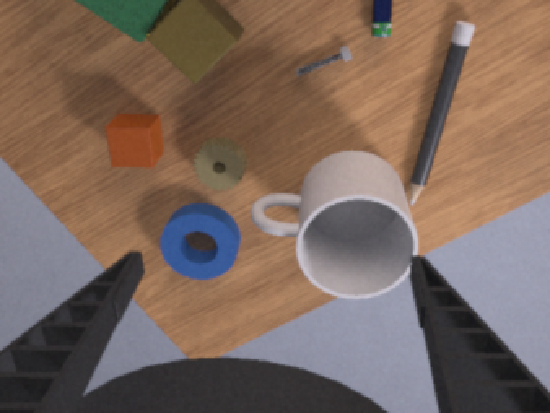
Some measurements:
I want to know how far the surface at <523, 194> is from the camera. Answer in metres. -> About 0.452 m.
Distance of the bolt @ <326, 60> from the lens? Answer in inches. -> 16.0 in from the camera.
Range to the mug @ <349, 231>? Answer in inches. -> Roughly 18.7 in from the viewpoint.
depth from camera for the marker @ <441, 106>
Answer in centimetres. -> Its depth is about 40.9 cm.
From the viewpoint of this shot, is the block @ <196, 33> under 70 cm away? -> yes
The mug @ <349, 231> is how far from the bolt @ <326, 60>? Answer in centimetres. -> About 14.8 cm.
